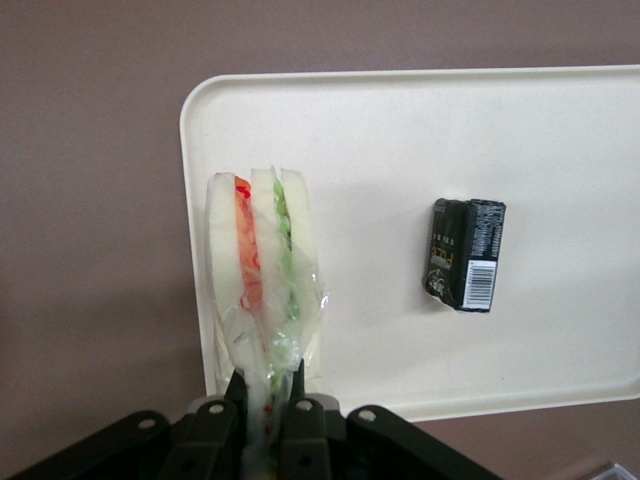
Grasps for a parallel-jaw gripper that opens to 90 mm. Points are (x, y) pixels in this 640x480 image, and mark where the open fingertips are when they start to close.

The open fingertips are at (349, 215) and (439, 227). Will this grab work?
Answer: No

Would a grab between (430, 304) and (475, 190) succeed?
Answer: Yes

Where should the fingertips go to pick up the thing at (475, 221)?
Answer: [[408, 260], [506, 236]]

